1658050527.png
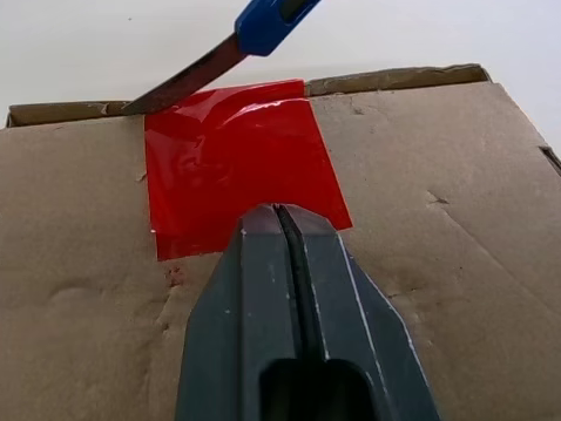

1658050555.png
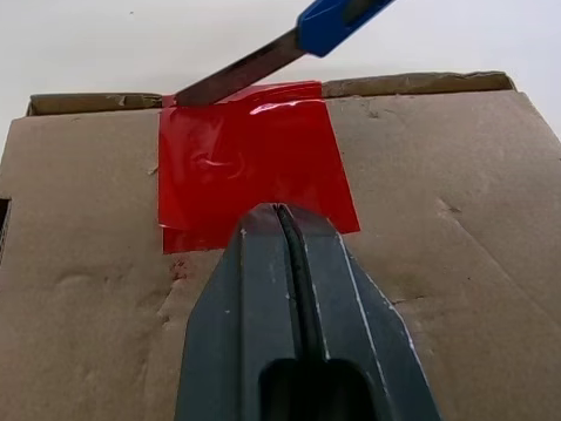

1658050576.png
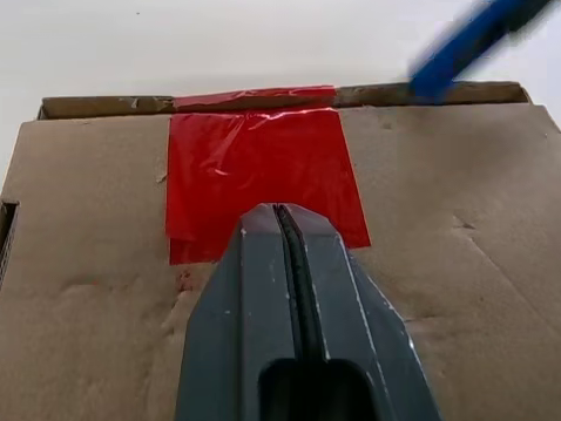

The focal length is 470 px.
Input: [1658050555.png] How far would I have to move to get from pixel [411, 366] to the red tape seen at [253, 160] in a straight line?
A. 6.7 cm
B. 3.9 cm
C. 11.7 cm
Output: A
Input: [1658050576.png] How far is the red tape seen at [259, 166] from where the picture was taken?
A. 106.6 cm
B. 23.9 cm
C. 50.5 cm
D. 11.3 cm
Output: D
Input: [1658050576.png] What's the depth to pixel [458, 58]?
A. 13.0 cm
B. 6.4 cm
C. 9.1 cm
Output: A
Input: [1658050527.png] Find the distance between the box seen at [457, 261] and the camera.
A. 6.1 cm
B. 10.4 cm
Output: B
